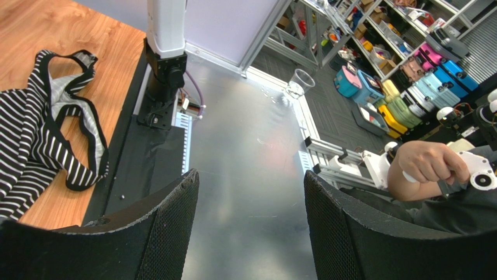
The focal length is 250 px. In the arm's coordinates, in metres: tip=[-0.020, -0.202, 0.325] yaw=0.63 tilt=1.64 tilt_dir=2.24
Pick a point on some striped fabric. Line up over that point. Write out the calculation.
Striped fabric: at (37, 106)
Going straight down, the gripper lands: below the picture
Offset right in the picture ≈ -0.229 m
Offset up in the picture ≈ 0.213 m
Picture right, in the arm's axes = (cos(yaw), sin(yaw)) = (cos(0.63), sin(0.63)) = (0.808, 0.589)
Picture up, in the arm's axes = (-sin(yaw), cos(yaw)) = (-0.589, 0.808)
Move = offset right * picture right + offset up * picture up = -0.229 * (0.808, 0.589) + 0.213 * (-0.589, 0.808) = (-0.310, 0.037) m
Target = tip + move = (-0.020, -0.202) + (-0.310, 0.037) = (-0.330, -0.165) m
Length of the move = sqrt((-0.310)^2 + 0.037^2) = 0.312 m
Lined up to begin with (within 0.02 m)? 0.312 >= 0.02, so no
